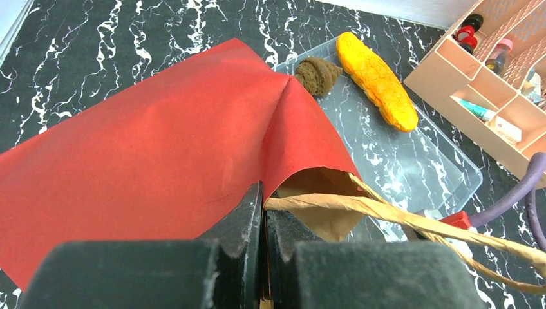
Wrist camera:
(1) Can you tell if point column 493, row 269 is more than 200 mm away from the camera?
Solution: Yes
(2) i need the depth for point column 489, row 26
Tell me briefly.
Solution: About 643 mm.
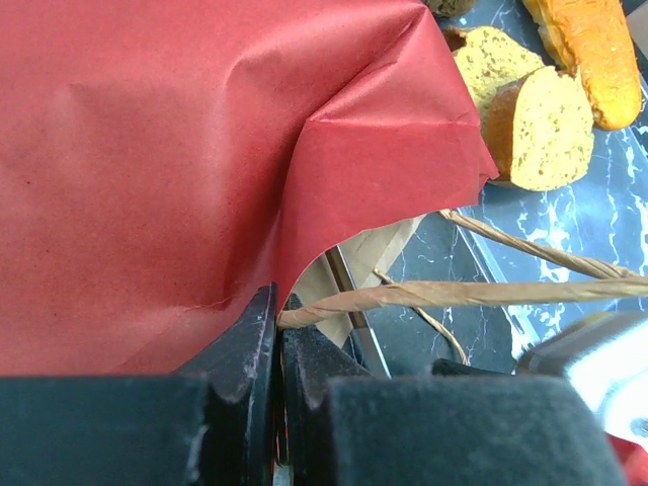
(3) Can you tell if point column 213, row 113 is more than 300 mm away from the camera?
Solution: No
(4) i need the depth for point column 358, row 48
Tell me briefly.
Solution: About 163 mm.
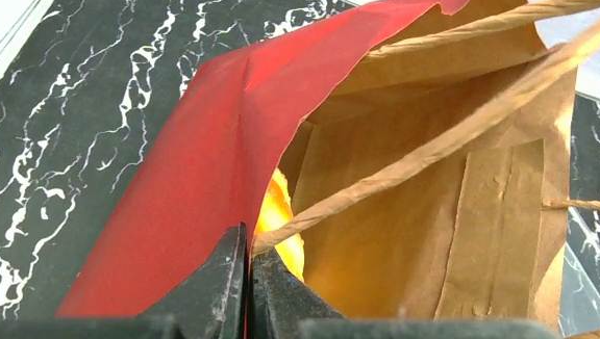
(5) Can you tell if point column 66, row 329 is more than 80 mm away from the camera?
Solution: No
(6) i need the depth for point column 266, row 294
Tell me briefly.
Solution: About 90 mm.
